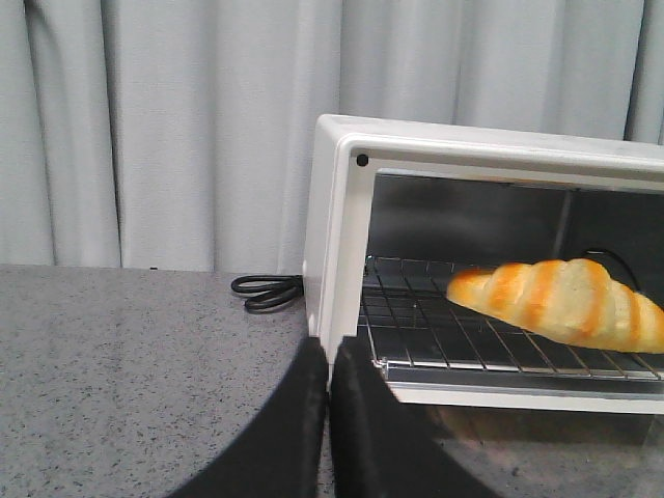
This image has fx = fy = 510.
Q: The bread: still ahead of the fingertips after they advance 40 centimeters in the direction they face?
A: No.
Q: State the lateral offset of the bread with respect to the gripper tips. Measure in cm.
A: 16 centimeters right.
